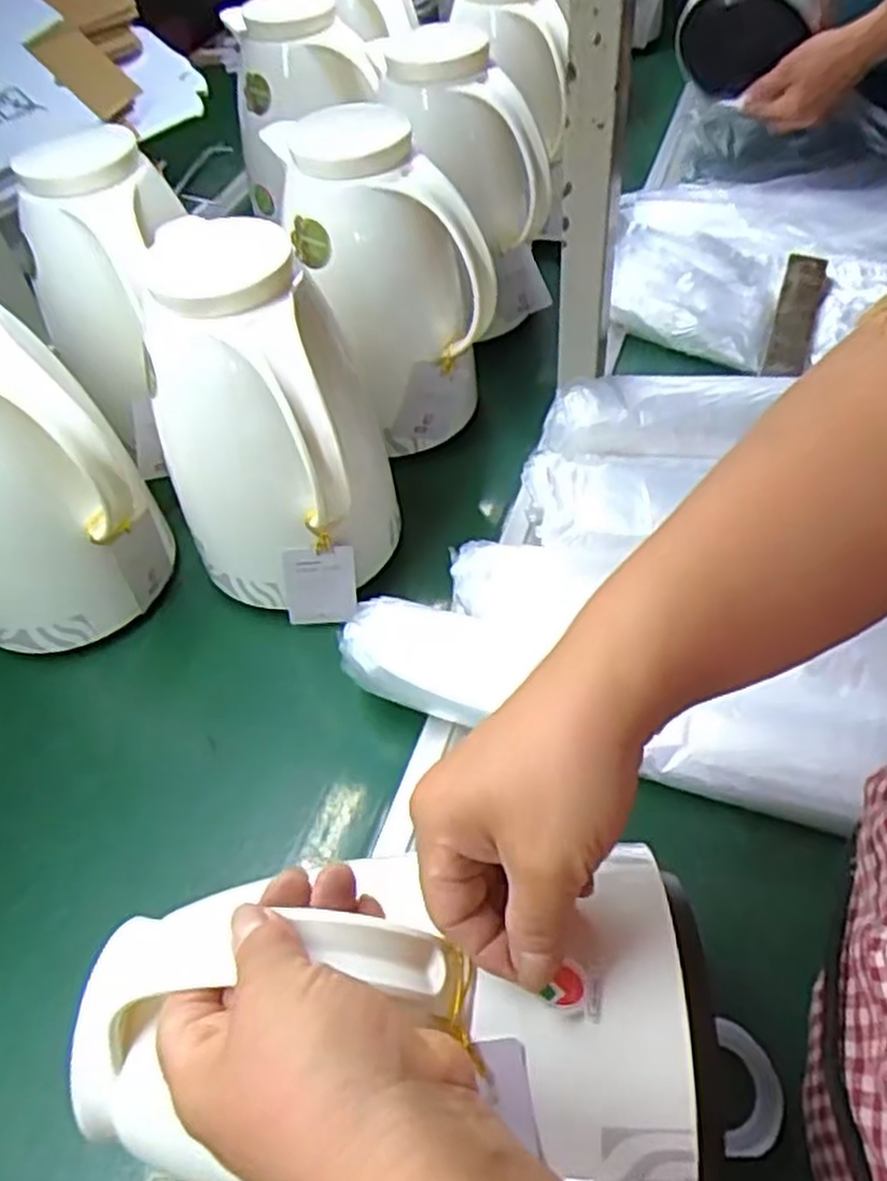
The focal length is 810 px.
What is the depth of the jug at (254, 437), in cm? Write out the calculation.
Edges: (159, 229), (285, 609)
Physical size ≈ 27.6 cm
Size in the image = √((285 − 159)² + (609 − 229)²) = 400 px
Depth = focal length × physical size ÷ size in the image = 810 × 27.6 ÷ 400 = 55.9 cm
